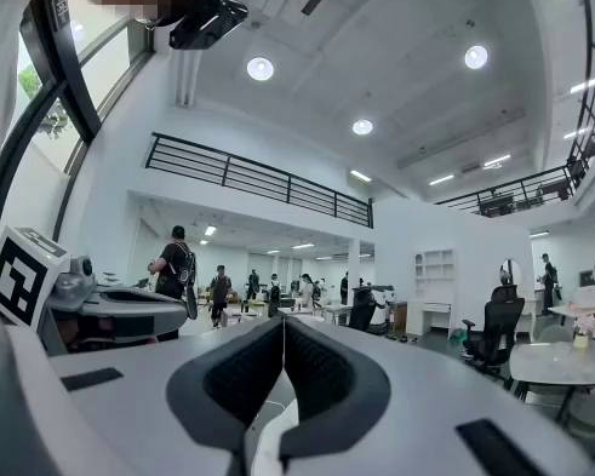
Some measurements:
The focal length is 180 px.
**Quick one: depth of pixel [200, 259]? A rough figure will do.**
701 cm

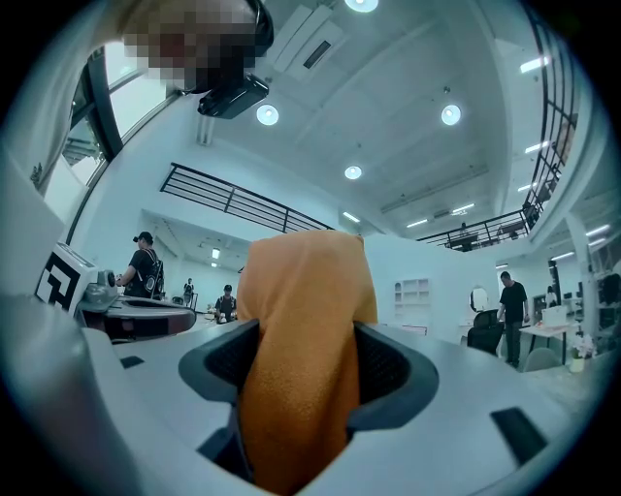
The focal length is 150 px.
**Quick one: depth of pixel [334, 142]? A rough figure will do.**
418 cm

